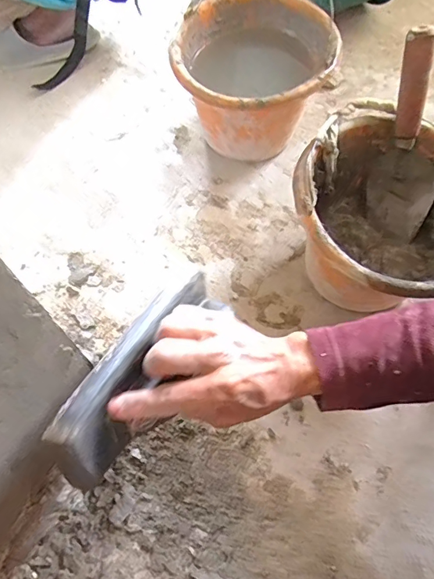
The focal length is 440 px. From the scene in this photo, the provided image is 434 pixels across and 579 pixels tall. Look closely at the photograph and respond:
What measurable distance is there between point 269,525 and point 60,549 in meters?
0.249

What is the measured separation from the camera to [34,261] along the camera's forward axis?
2.239 ft

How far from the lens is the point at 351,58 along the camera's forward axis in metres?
0.870

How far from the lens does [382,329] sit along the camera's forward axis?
14.17 inches

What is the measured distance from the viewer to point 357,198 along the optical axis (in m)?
0.643

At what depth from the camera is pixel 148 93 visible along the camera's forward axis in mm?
844

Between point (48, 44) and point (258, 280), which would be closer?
point (258, 280)

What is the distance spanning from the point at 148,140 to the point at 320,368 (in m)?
0.590

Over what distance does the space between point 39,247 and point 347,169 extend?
0.484 meters

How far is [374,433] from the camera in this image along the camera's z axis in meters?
0.568

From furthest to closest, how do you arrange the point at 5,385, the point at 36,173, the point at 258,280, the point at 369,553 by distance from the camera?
the point at 36,173
the point at 258,280
the point at 369,553
the point at 5,385

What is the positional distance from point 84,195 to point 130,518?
0.501 meters

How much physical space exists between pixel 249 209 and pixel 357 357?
0.427 meters

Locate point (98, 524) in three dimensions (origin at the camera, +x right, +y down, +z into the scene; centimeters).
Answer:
(-14.4, 28.5, 51.3)

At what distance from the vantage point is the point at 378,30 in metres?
0.930

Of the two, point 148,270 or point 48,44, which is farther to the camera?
point 48,44

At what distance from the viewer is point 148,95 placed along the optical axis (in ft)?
2.764

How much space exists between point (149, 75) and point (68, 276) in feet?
1.475

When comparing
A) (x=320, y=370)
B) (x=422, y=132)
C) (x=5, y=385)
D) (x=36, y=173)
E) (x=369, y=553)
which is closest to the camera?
(x=5, y=385)

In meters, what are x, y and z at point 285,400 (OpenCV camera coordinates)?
(0.055, 0.089, 0.349)

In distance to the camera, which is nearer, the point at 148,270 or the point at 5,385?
the point at 5,385

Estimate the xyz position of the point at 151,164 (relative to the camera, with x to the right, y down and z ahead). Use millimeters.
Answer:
(-116, -219, 773)

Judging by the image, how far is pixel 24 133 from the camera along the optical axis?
2.643 ft
